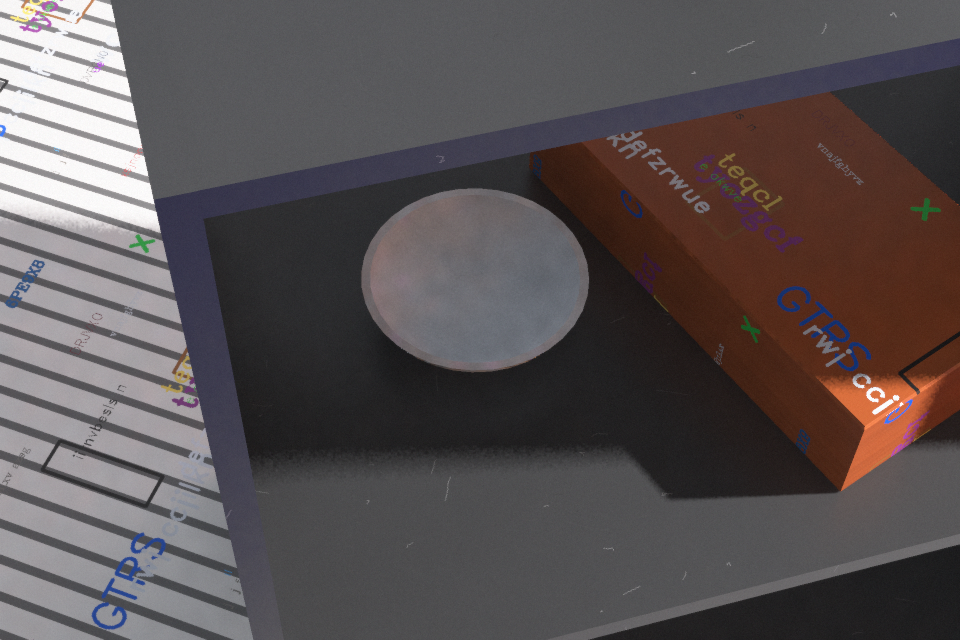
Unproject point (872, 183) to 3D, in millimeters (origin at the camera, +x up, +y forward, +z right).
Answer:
(46, 560, 133)

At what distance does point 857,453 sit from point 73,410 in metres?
0.46

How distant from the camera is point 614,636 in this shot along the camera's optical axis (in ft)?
2.49

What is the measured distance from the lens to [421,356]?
53.8 centimetres

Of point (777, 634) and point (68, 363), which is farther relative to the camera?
point (68, 363)

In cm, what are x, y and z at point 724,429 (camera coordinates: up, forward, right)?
(-3.6, 54.8, 8.1)

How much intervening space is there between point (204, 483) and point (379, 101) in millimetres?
529

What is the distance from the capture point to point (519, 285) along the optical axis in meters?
0.58

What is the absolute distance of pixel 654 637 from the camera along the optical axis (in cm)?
76.0

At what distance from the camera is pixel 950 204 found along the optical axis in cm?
55.5

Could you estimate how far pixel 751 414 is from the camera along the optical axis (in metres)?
0.55

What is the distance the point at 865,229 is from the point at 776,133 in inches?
1.94

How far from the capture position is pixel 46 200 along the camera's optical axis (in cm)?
91.5

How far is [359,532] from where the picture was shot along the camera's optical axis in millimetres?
524

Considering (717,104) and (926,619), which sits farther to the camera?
(926,619)

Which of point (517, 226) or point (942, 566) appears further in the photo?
point (942, 566)

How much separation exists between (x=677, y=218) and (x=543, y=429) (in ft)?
0.27

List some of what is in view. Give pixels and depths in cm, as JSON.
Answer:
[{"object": "bowl", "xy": [475, 279], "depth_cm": 57.8}]
